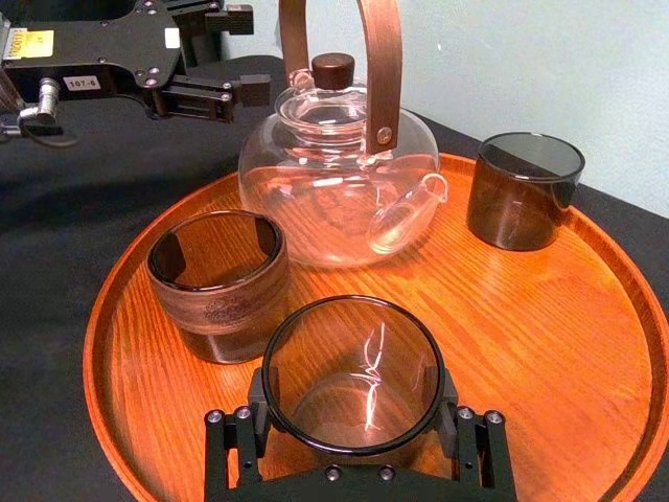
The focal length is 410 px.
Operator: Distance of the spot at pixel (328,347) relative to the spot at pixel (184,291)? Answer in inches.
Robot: They're about 2.8in apart.
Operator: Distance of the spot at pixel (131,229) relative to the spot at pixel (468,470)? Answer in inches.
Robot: They're about 12.3in apart.
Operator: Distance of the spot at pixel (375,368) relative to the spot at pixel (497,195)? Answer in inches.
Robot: They're about 6.0in apart.
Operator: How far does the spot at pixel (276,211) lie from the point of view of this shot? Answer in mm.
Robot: Somewhere near 258mm.
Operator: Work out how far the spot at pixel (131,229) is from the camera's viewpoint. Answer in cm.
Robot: Around 34.2cm.
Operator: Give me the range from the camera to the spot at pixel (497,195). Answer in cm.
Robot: I'd estimate 27.8cm.
